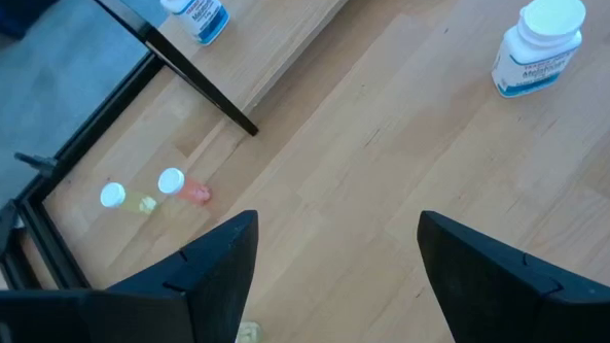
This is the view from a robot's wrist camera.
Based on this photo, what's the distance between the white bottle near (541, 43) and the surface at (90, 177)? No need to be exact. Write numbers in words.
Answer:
fifty-three centimetres
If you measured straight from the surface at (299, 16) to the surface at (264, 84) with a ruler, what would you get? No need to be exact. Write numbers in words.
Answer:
nine centimetres
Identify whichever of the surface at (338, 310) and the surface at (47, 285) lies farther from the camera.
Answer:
the surface at (47, 285)
